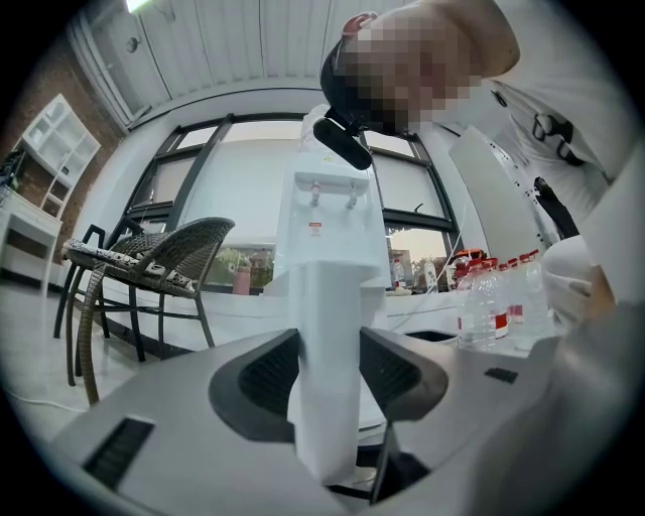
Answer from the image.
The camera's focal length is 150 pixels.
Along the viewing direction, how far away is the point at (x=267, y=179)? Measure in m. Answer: 1.205 m
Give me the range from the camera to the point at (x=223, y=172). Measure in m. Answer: 1.185 m
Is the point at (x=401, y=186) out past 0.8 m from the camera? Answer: Yes
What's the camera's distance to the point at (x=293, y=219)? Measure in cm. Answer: 40.4 cm
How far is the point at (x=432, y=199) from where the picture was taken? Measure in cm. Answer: 136.7 cm
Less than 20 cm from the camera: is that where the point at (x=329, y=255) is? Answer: No
